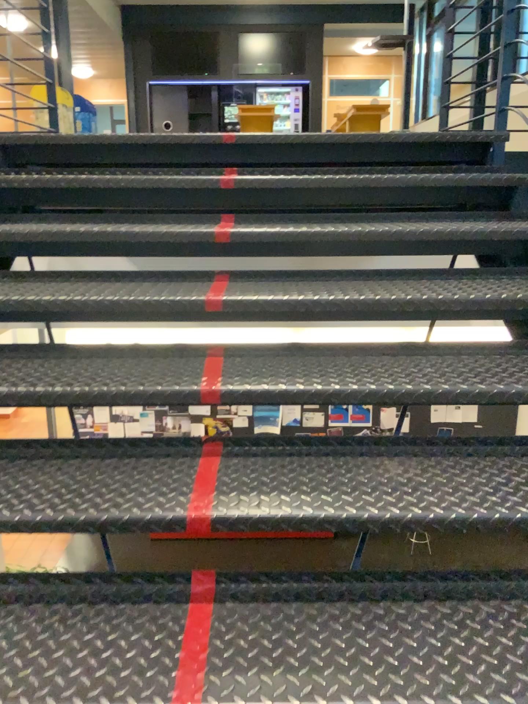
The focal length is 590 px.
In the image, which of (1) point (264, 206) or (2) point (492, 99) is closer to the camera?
(1) point (264, 206)

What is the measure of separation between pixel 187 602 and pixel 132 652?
5.8 inches

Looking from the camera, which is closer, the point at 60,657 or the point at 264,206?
the point at 60,657

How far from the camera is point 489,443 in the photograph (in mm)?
1475

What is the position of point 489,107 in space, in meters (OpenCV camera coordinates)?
(1.02, -1.06, 2.63)

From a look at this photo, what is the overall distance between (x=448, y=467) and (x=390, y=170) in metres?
1.49

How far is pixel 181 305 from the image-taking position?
5.66 feet

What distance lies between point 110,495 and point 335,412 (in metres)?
0.56

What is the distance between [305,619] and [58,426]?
0.75 m

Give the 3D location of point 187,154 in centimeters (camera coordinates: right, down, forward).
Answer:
(-32, -80, 249)

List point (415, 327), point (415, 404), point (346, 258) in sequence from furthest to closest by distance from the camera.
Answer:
point (346, 258) → point (415, 327) → point (415, 404)

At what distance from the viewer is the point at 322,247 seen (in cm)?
205

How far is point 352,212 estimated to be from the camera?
7.23 feet

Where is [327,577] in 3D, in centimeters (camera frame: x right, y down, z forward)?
(13, 49, 123)

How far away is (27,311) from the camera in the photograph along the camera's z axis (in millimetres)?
1792

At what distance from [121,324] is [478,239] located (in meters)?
1.21

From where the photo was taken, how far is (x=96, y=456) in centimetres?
143

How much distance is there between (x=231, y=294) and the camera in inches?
67.9

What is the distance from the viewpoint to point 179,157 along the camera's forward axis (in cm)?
248

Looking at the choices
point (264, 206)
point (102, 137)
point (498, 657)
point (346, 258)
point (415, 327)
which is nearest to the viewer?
point (498, 657)

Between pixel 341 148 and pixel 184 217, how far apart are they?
2.55 ft

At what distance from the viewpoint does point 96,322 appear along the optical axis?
1.77 meters

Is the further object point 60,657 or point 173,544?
point 173,544
